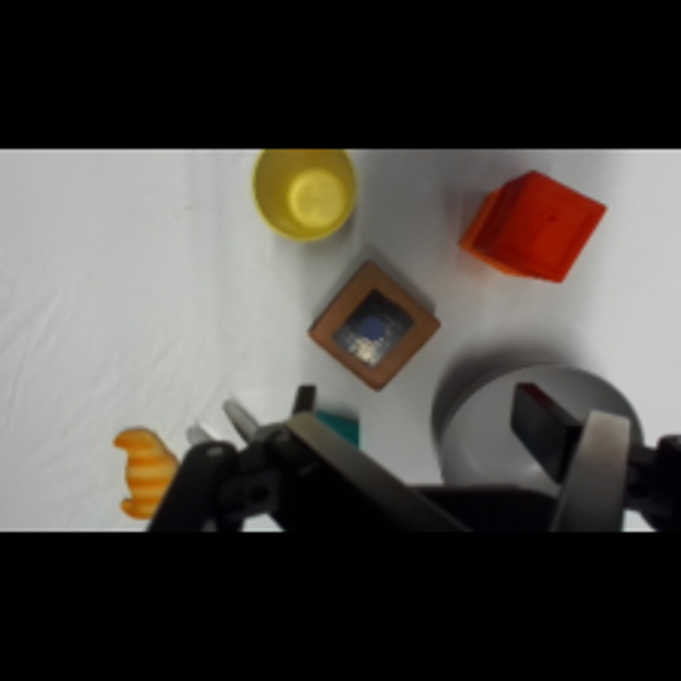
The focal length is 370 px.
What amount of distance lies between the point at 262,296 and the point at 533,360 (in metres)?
0.282

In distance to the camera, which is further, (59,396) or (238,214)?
(59,396)

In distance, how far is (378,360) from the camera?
34.3 centimetres

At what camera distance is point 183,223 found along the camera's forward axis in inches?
14.33

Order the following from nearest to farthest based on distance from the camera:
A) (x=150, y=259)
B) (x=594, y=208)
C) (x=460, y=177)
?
(x=594, y=208)
(x=460, y=177)
(x=150, y=259)

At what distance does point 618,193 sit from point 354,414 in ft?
1.068

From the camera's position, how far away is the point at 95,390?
407 mm

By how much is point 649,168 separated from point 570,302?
13.0cm

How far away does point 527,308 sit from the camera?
361 millimetres

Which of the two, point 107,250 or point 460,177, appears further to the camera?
point 107,250

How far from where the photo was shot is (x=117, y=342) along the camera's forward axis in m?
0.394

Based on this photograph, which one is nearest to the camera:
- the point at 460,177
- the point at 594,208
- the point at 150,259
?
the point at 594,208

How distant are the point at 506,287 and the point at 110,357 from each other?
1.370 feet

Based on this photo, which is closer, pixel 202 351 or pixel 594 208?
pixel 594 208

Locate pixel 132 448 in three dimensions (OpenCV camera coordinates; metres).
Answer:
(-0.229, 0.113, 0.402)

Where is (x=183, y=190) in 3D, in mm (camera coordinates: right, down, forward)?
(-153, -151, 357)

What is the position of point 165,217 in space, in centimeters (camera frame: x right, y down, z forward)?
(-17.4, -12.7, 36.4)

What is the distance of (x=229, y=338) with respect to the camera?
0.387 metres

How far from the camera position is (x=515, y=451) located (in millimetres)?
387

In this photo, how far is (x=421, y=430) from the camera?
39.6cm

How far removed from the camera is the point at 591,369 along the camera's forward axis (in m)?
0.370

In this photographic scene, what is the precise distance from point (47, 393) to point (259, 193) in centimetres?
33.8

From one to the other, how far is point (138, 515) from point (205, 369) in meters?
0.191
